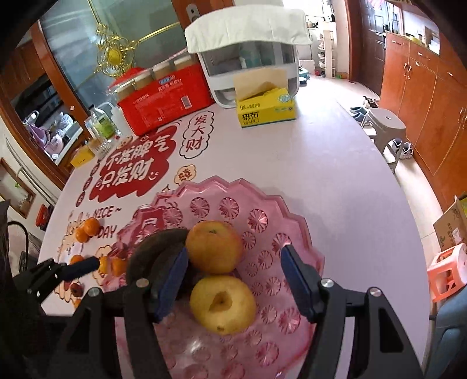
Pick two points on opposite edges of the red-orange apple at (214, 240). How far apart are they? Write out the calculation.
Real span: about 6.1 cm
Opposite edges: (214, 220), (214, 274)
Apparent span = 274 - 220 = 54 px
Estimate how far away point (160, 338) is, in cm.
16.5
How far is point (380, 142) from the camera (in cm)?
85.3
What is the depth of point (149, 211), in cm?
23.9
